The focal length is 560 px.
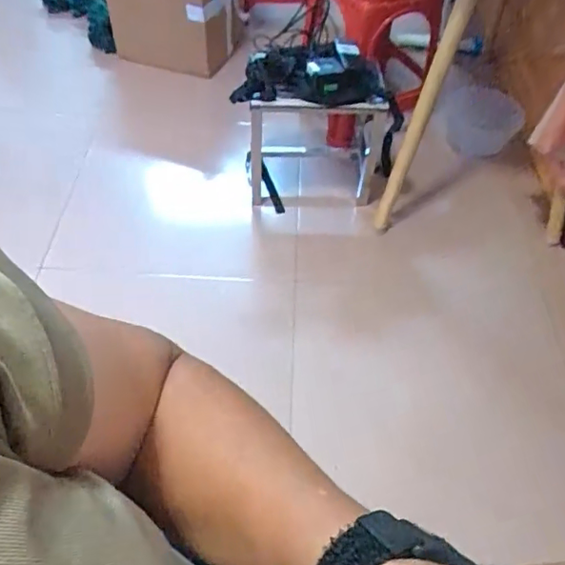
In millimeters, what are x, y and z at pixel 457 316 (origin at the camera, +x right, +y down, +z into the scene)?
(406, 80, 1288)

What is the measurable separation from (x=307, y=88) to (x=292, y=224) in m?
0.387

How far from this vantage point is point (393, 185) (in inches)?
54.85

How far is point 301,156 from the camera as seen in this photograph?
1.537m

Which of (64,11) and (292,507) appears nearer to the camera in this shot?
(292,507)

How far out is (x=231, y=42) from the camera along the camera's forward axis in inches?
80.20

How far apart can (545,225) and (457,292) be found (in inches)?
12.85

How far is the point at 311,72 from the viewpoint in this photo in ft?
4.086

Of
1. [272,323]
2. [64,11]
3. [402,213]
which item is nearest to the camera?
[272,323]

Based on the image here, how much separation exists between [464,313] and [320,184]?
0.547m

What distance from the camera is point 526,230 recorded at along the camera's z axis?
1350mm

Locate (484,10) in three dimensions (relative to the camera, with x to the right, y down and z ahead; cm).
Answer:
(60.6, -81.6, 166.4)

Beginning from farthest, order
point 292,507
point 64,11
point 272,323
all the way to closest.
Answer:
point 64,11 → point 272,323 → point 292,507

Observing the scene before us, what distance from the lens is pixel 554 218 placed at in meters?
1.383

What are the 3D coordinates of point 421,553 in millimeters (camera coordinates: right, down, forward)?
(47, 90, 186)

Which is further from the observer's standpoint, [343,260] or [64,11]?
[64,11]

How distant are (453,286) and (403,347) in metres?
0.196

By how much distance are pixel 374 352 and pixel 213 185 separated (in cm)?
92.5

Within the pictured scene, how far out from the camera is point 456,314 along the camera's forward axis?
129.0cm

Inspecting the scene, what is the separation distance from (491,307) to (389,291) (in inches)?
9.28

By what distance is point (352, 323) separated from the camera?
4.347 feet

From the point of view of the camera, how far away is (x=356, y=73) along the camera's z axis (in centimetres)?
125.2

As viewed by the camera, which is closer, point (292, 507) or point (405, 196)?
point (292, 507)
